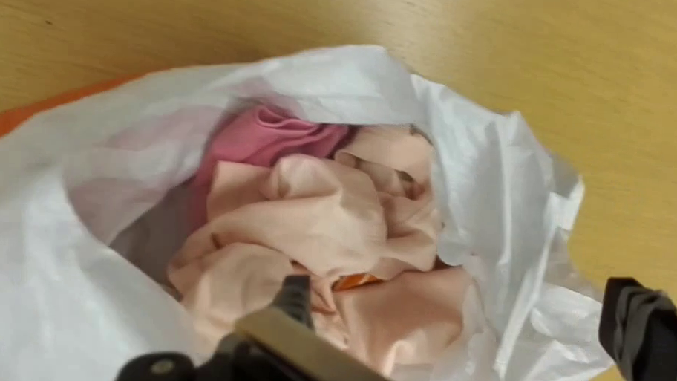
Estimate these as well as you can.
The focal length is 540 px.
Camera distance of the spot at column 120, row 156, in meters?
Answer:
0.299 m.
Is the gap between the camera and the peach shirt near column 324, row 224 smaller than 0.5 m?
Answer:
Yes.
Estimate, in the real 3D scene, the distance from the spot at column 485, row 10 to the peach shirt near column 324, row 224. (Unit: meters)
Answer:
0.182 m.
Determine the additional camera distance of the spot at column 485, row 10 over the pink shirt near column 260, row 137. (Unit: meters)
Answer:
0.051 m.
